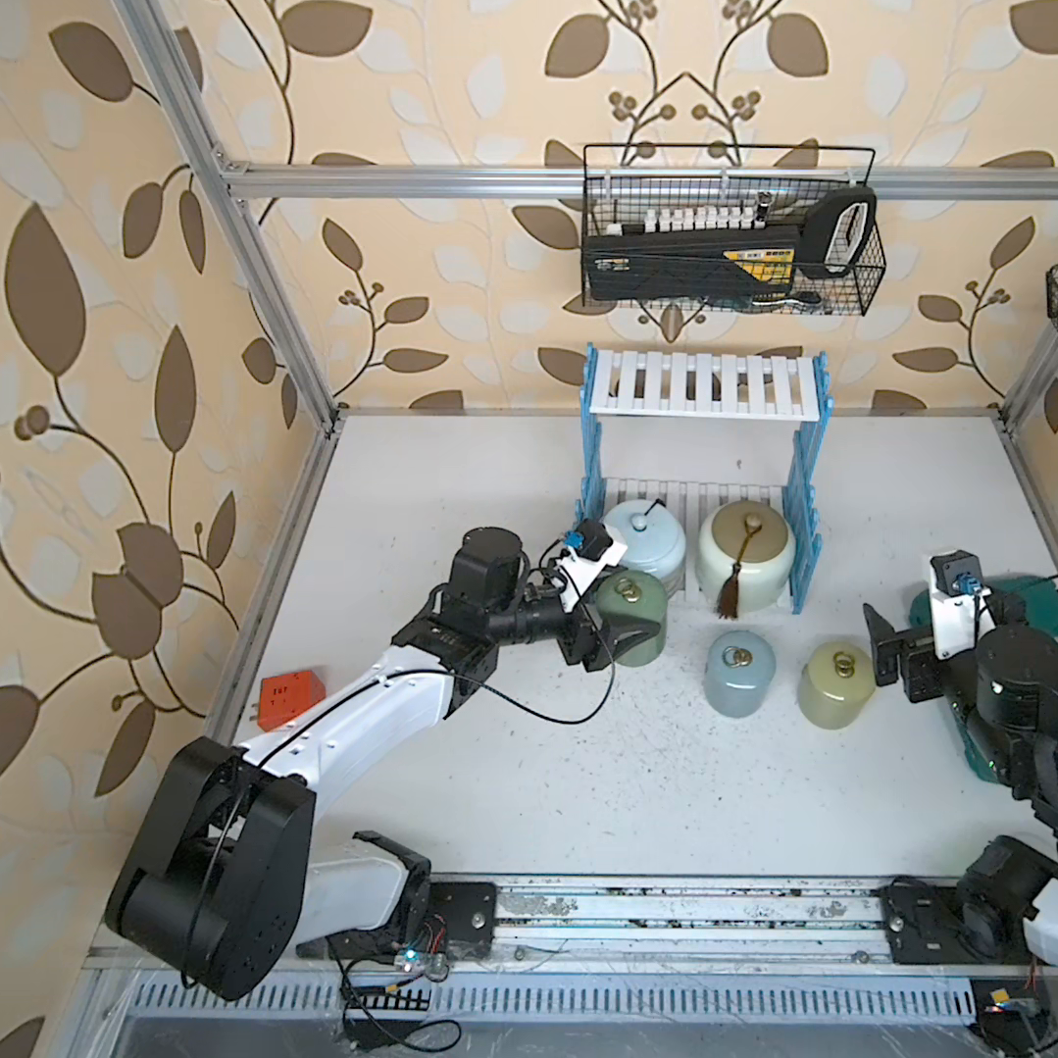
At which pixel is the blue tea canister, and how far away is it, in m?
(739, 665), 0.845 m
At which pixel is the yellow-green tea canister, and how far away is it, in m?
(837, 680), 0.838 m
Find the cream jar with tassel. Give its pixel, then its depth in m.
(746, 550), 0.907 m
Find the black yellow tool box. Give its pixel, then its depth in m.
(669, 262), 0.843 m
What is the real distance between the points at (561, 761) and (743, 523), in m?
0.37
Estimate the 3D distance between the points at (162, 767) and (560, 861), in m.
0.48
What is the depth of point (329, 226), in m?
1.00
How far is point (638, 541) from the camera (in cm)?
90.8
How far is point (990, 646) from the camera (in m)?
0.53
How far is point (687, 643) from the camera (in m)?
0.96
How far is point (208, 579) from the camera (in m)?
0.95
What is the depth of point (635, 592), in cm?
78.7
